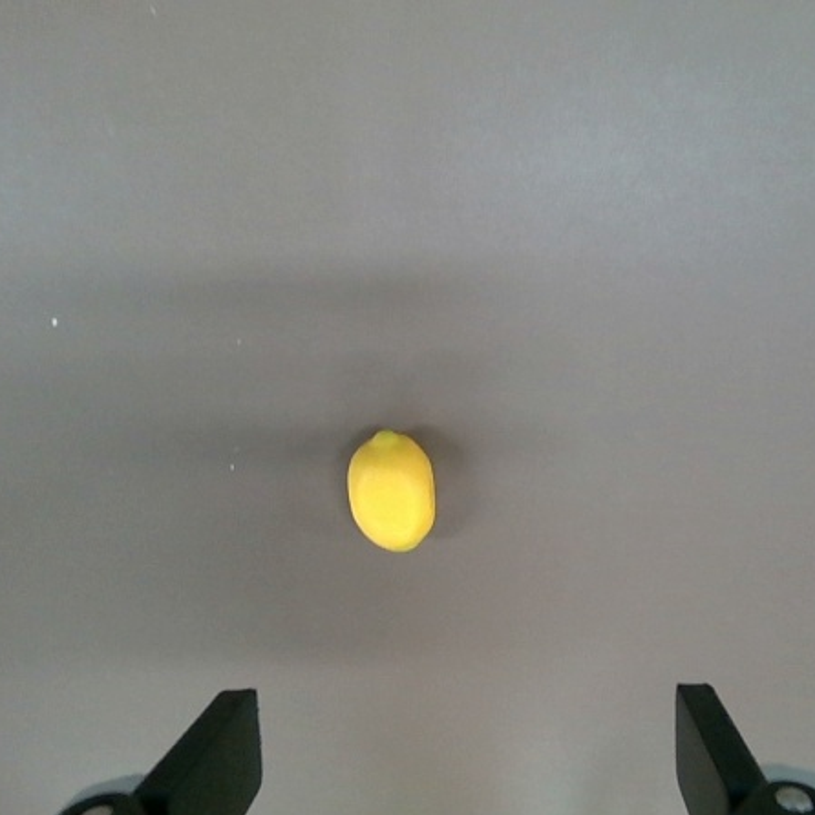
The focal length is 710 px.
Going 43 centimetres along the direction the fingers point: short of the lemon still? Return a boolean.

False

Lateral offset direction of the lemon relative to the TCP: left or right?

left

